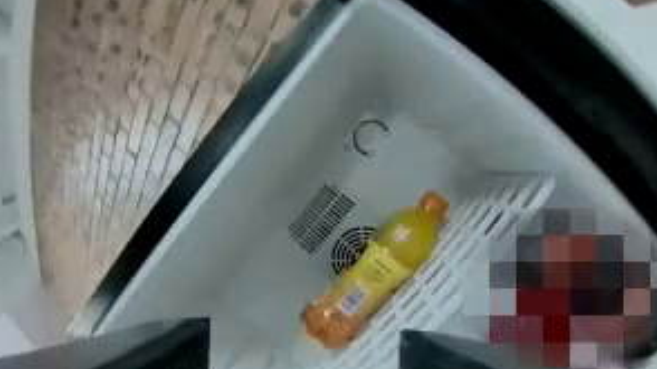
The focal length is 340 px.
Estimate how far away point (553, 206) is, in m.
0.25
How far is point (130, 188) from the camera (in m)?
1.18
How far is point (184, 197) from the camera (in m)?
0.25
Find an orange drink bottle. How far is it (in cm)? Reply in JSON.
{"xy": [376, 267], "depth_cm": 34.9}
